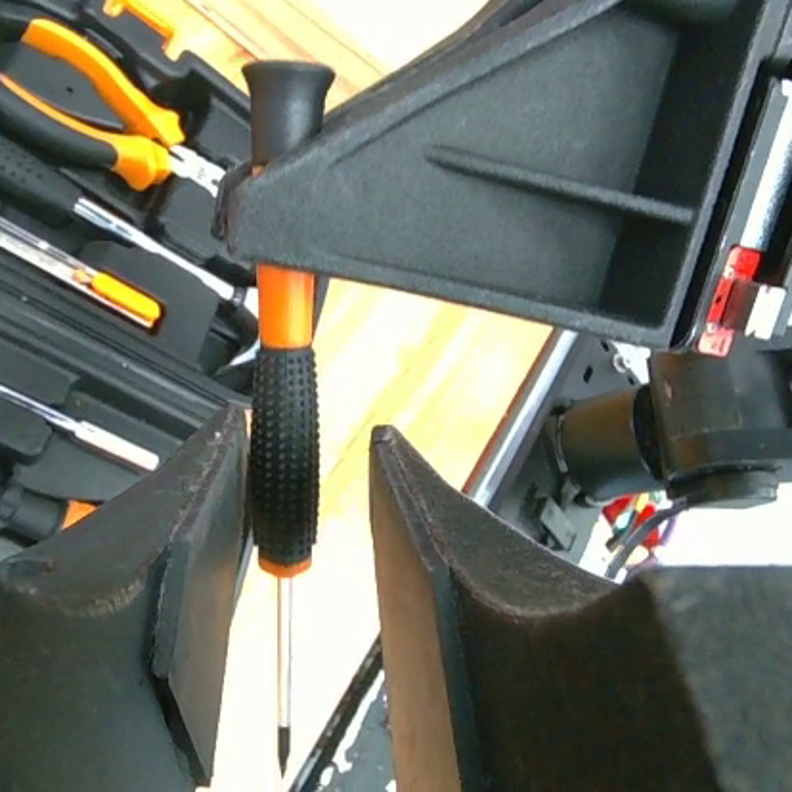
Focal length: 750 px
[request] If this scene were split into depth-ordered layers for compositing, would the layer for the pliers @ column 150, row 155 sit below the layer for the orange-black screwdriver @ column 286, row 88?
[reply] yes
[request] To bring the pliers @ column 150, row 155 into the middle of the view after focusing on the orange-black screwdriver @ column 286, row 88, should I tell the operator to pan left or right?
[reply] left
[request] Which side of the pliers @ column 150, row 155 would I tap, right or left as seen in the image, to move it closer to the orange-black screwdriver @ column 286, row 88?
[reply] left
